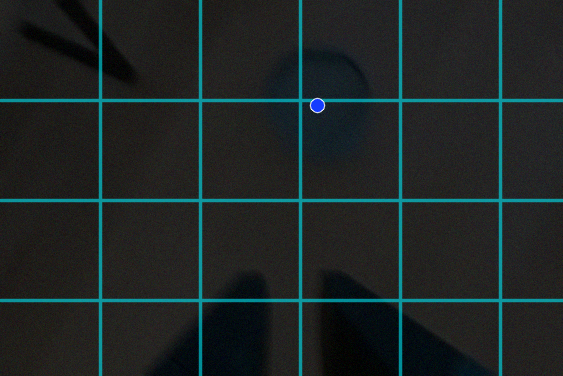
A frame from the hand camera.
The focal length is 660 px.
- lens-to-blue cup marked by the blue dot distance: 15.9 inches.
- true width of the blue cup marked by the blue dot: 2.4 inches.
